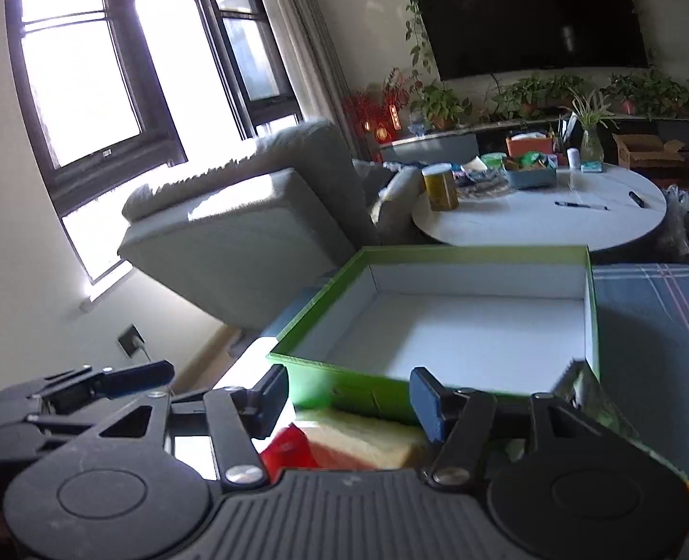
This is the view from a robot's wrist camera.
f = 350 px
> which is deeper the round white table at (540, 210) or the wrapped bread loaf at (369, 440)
the round white table
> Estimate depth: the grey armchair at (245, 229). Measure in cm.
around 58.9 centimetres
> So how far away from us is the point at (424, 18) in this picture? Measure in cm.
around 185.5 centimetres
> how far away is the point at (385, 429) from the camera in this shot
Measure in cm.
around 23.5 centimetres
